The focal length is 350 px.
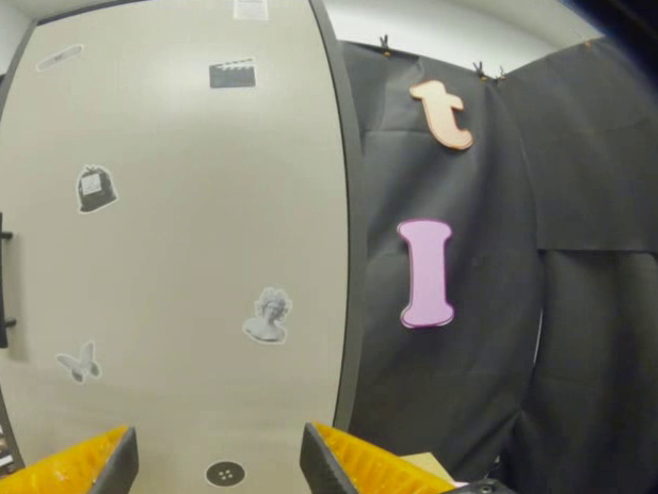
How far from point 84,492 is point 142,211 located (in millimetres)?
236

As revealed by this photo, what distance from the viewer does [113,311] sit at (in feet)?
0.750

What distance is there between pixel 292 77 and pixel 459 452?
3.614ft

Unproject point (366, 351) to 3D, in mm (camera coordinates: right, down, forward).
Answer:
(103, 281, 806)

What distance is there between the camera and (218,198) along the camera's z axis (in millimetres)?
259

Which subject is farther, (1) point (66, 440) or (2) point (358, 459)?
(1) point (66, 440)

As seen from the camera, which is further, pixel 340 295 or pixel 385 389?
pixel 385 389

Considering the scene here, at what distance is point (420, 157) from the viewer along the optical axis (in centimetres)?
90.8

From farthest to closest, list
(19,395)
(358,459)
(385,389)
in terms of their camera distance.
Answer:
(385,389), (19,395), (358,459)

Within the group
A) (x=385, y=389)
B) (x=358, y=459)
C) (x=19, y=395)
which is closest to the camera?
(x=358, y=459)

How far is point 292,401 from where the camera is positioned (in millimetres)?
260

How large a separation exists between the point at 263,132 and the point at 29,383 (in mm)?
340

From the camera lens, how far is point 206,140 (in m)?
0.262

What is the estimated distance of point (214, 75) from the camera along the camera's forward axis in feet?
0.885

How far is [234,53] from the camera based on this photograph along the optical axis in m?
0.276

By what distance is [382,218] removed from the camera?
864 mm

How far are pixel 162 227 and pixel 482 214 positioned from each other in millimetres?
883

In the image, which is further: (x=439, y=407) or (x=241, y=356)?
(x=439, y=407)

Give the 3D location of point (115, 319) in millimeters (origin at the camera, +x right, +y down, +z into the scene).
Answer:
(-169, 64, 228)

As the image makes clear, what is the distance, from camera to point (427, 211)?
0.884 m

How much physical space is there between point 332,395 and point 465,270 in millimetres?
711

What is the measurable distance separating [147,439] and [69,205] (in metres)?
0.252

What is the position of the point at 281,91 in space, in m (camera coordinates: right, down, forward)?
(-0.030, -0.162, 0.282)
